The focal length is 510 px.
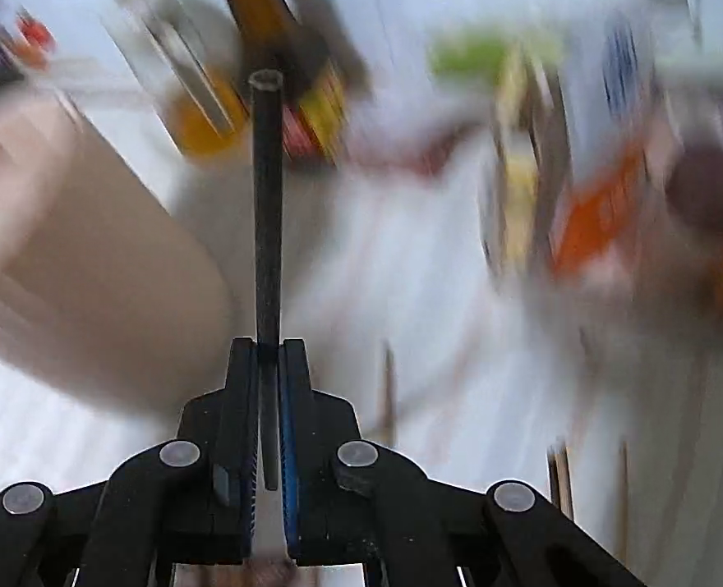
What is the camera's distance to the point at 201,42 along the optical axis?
36.1 cm

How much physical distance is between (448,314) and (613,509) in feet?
0.588

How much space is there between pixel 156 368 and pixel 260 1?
260 millimetres

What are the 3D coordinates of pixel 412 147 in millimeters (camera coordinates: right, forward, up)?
(44, 403, 118)

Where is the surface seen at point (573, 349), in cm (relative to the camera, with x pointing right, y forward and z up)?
(14.5, 32.1, -4.1)

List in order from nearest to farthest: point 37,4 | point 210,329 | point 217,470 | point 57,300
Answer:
point 217,470, point 57,300, point 210,329, point 37,4

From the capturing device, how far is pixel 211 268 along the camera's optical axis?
34.4cm

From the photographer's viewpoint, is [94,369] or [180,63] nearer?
[94,369]

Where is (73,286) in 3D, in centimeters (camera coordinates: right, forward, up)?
(-14.0, 21.9, 0.0)

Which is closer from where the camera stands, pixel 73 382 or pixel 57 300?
pixel 57 300

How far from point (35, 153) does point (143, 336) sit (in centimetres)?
12.3

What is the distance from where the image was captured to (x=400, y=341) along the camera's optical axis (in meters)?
0.345

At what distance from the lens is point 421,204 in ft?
1.260

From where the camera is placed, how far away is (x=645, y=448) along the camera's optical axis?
284 millimetres

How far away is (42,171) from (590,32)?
286 millimetres

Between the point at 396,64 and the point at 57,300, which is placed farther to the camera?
the point at 396,64

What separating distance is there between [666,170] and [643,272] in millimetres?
71

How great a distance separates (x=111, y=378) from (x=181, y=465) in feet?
0.812

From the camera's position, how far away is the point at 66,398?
404 millimetres

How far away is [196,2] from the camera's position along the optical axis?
39.2cm

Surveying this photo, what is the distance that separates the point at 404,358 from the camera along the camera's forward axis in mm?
340

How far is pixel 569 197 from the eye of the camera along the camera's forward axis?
10.16 inches

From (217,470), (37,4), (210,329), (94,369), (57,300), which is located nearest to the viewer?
(217,470)
